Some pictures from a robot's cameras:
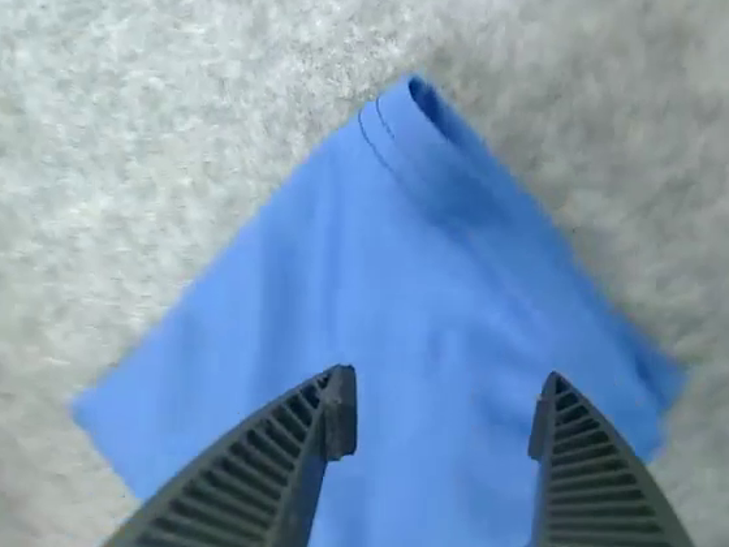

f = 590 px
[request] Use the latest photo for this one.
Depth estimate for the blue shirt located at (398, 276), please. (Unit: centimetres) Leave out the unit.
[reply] 20.9
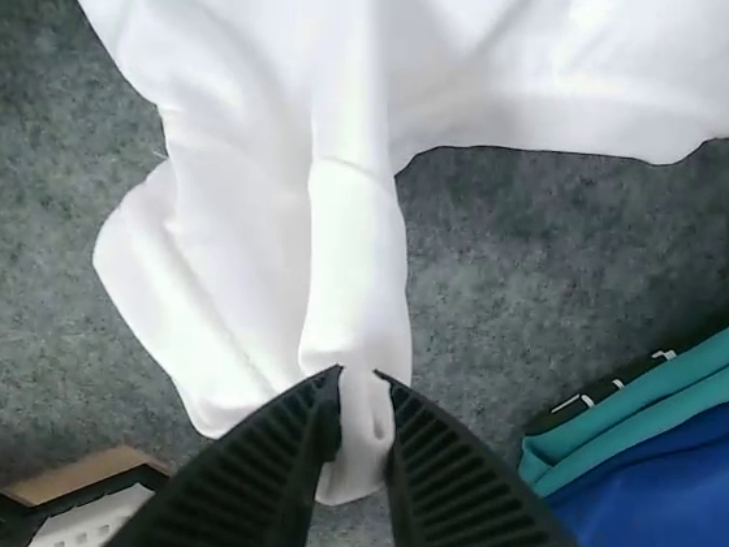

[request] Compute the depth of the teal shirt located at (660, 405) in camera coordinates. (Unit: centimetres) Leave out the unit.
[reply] 21.9
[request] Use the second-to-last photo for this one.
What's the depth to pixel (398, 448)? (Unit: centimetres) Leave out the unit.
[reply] 21.3
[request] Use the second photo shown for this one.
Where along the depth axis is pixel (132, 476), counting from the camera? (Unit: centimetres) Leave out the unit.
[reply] 26.4
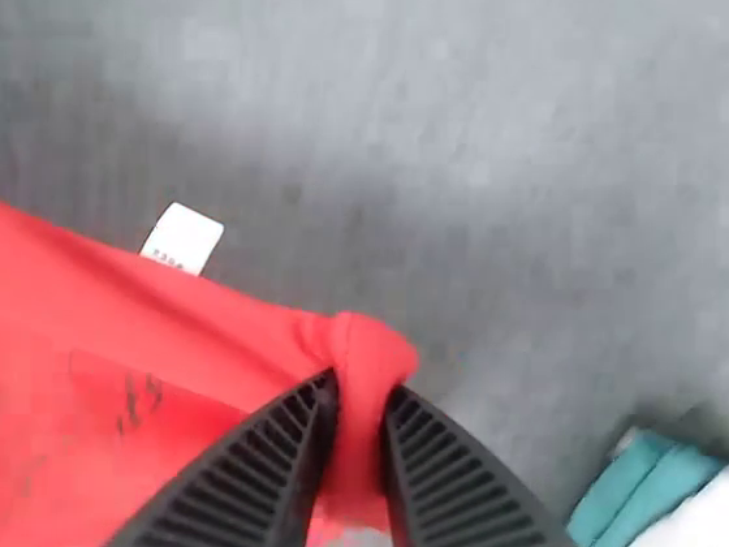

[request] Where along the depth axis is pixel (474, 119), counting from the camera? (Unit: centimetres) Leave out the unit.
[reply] 29.4
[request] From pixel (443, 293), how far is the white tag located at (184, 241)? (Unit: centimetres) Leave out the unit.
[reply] 12.5
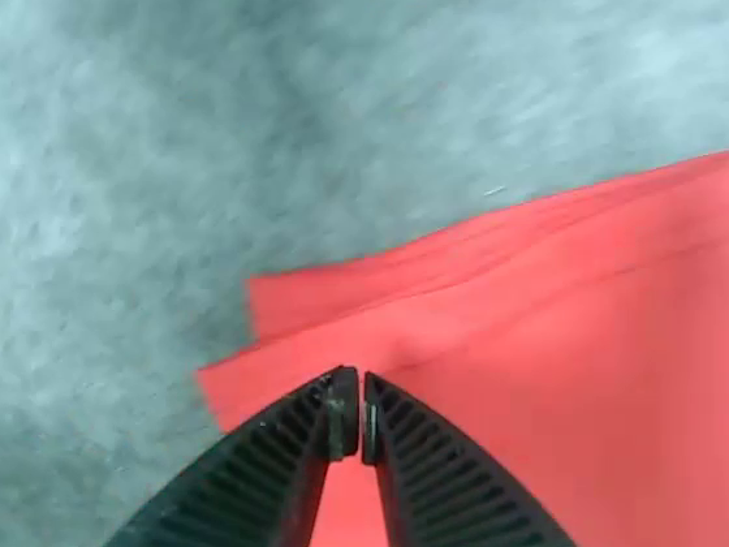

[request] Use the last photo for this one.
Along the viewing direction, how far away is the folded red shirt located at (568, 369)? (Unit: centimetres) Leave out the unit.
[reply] 17.4
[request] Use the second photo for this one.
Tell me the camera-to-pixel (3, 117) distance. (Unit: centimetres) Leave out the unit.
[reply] 21.6
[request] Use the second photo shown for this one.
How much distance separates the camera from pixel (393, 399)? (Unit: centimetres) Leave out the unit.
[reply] 12.1
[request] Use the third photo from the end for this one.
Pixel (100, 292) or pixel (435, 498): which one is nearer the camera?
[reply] pixel (435, 498)
